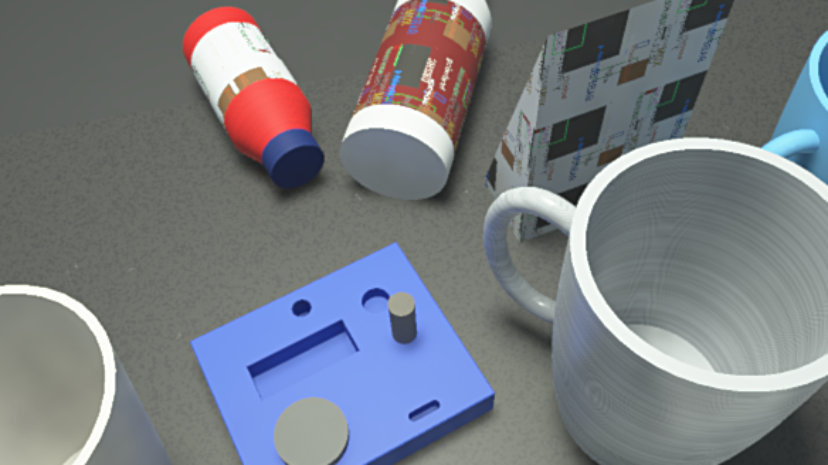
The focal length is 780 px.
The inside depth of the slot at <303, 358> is 13 millimetres.
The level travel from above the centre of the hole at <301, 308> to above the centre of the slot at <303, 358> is 26 millimetres.
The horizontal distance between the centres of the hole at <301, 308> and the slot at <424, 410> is 76 millimetres.
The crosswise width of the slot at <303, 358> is 18 millimetres.
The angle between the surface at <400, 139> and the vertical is 1°.
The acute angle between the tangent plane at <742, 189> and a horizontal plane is 90°.
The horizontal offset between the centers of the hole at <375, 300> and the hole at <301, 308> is 35 millimetres.
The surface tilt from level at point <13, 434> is 83°.
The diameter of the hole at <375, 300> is 14 millimetres.
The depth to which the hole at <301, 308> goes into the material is 13 millimetres.
